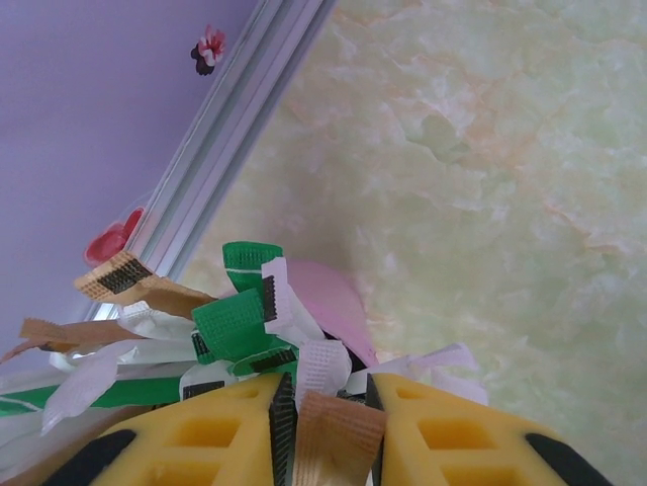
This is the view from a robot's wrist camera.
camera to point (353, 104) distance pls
29.5 cm.
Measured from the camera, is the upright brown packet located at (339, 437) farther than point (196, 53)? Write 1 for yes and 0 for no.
0
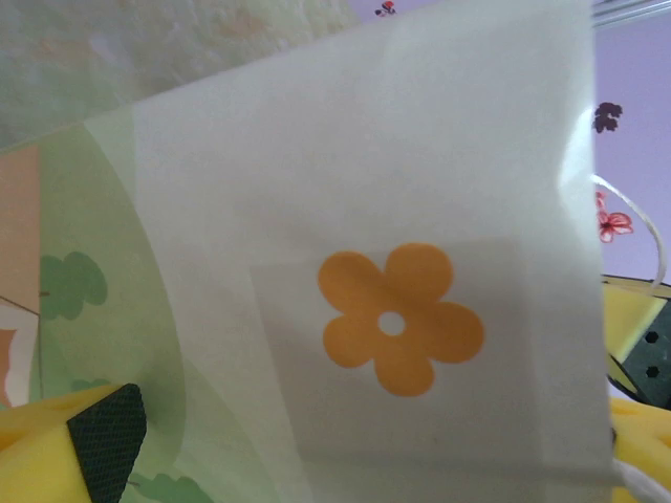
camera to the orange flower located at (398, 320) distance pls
6.4 cm.
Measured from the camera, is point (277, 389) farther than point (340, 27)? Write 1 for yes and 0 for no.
0
